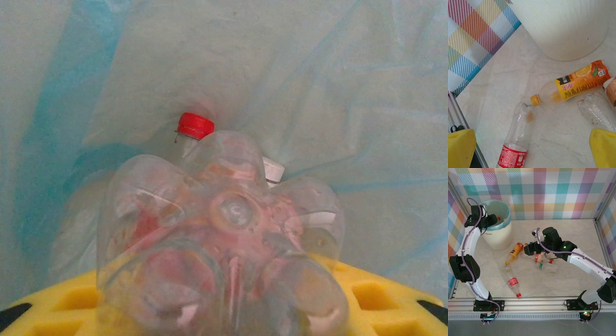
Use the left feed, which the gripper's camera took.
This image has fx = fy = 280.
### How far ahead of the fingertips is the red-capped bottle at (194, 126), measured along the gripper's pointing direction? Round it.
15 cm.

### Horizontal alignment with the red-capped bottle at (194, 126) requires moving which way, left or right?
Left.

